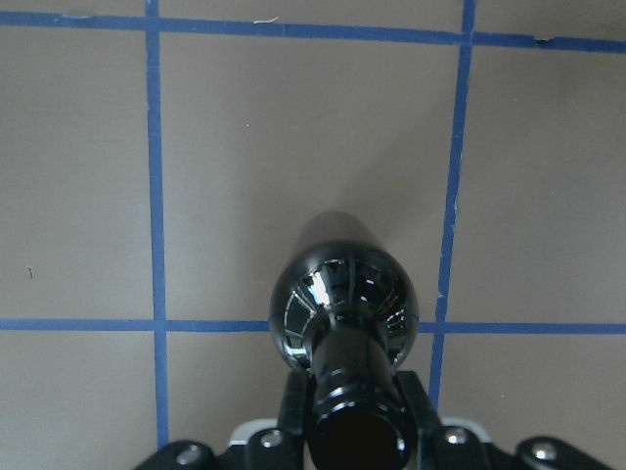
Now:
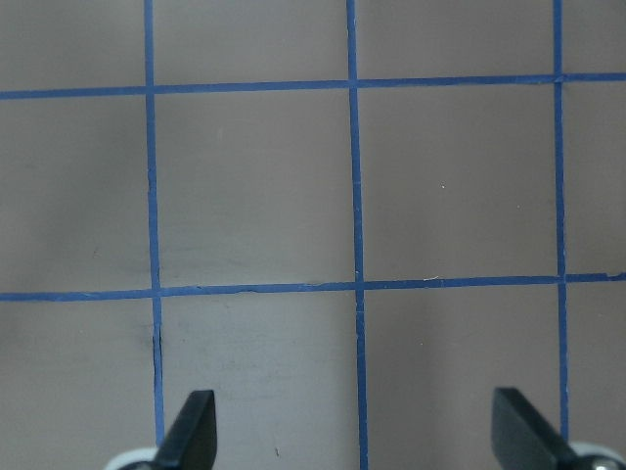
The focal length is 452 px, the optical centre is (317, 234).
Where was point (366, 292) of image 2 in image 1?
[162, 35]
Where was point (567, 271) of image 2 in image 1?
[476, 27]
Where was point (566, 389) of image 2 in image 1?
[455, 206]
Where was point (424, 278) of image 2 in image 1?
[256, 20]
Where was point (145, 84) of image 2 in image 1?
out of view
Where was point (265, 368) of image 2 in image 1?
[6, 148]
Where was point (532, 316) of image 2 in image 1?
[416, 95]
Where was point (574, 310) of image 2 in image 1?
[479, 90]
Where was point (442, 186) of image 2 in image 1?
out of view
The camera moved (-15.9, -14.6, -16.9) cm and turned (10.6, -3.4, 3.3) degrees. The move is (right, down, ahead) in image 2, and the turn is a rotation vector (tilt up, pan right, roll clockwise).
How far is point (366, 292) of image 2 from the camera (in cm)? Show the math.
In image 1: (162, 35)
Lens distortion: small
Without the rotation = (162, 35) rotated by (-10.6, 3.4, -3.3) degrees = (191, 138)
Disparity in x = 191 - 366 = -175 px
Pixels from centre = 191 - 317 = -126 px
Depth = (focal length * move right - pixels from centre * move ahead) / disparity = (452 * (-15.9) - (-126) * (-16.9)) / (-175) = (-7186.8 - 2129.4) / (-175) = -9316.2 / (-175) = 53.2 cm
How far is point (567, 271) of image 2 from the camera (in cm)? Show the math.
In image 1: (476, 27)
Lens distortion: small
Without the rotation = (476, 27) rotated by (-10.6, 3.4, -3.3) degrees = (486, 109)
Disparity in y = 109 - 271 = -162 px
Pixels from centre = 109 - 234 = -125 px
Depth = (focal length * move down - pixels from centre * move ahead) / disparity = (452 * (-14.6) - (-125) * (-16.9)) / (-162) = (-6599.2 - 2112.5) / (-162) = -8711.7 / (-162) = 53.8 cm
